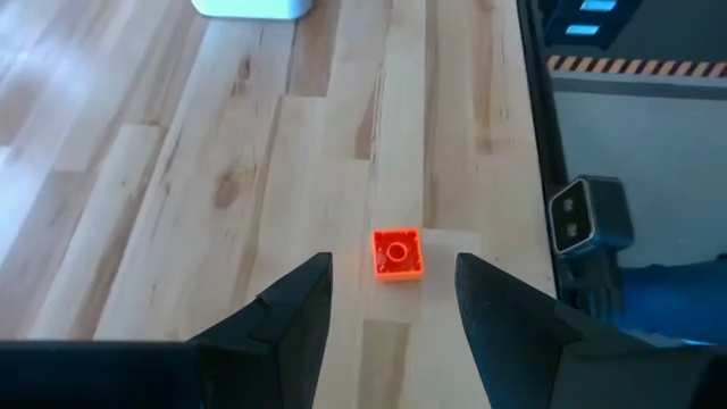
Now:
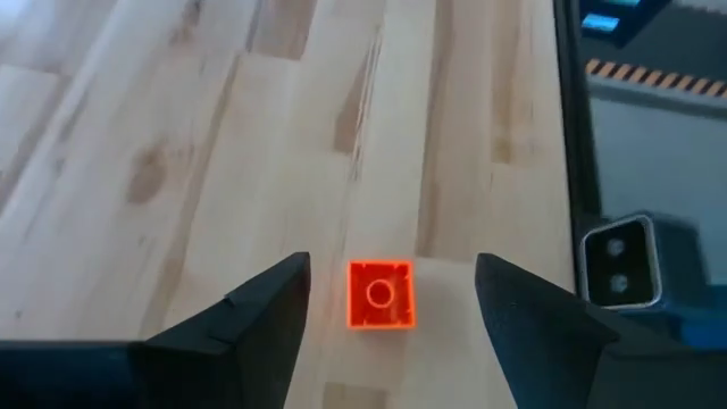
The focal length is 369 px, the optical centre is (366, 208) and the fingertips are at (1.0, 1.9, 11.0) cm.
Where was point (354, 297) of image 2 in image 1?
[378, 255]
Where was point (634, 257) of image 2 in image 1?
[578, 209]
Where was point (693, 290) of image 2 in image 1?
[620, 225]
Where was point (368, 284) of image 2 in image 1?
[388, 246]
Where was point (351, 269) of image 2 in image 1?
[374, 236]
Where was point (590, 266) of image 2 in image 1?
[555, 222]
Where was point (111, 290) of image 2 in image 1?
[210, 269]
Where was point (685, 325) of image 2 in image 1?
[619, 252]
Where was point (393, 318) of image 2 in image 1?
[408, 267]
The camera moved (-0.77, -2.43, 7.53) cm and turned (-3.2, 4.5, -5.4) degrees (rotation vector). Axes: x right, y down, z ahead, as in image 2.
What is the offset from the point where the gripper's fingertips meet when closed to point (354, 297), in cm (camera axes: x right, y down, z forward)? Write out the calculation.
Same point in image 1: (378, 255)
Lens distortion: small
Without the rotation = (378, 255) rotated by (3.2, -4.5, 5.4) degrees = (346, 234)
Disparity in y = 234 - 297 = -63 px
Pixels from centre = 234 - 208 = 26 px
Depth = (focal length * move down - pixels from centre * move ahead) / disparity = (369 * (-2.43) - 26 * 7.53) / (-63) = (-896.67 - 195.78) / (-63) = -1092.45 / (-63) = 17.3 cm
Right of the camera = (x - centre x) * depth / focal length = (354 - 366) * 17.3 / 369 = -0.6 cm
Down from the camera = (y - centre y) * depth / focal length = (297 - 208) * 17.3 / 369 = 4.2 cm
From the fingertips = (right, down, depth) - fingertips = (-0.6, 4.2, 17.3) - (1.0, 1.9, 11.0) = (-1.6, 2.3, 6.3) cm
Would the fingertips close on that exact spot? no
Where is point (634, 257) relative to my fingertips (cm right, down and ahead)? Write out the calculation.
Same point in image 1: (578, 209)
Lens distortion: small
Without the rotation = (578, 209) rotated by (3.2, -4.5, 5.4) degrees = (541, 207)
Disparity in x = 541 - 634 = -93 px
Pixels from centre = 541 - 366 = 175 px
Depth = (focal length * move right - pixels from centre * move ahead) / disparity = (369 * (-0.77) - 175 * 7.53) / (-93) = (-284.13 - 1317.75) / (-93) = -1601.88 / (-93) = 17.2 cm
Right of the camera ~ 12.7 cm
Down from the camera ~ 2.3 cm
From the fingertips = (right, down, depth) - fingertips = (12.7, 2.3, 17.2) - (1.0, 1.9, 11.0) = (11.7, 0.4, 6.2) cm
Would the fingertips close on that exact spot? no
